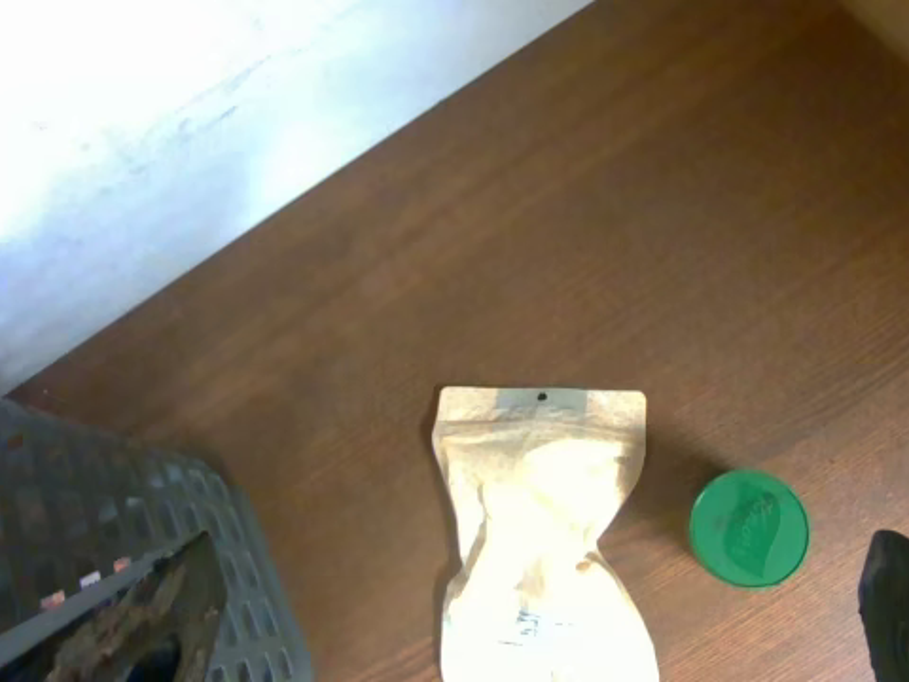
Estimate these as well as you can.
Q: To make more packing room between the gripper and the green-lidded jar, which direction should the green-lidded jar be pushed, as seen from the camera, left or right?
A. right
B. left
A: A
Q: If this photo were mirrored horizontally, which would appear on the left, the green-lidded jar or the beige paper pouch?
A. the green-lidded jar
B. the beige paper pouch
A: A
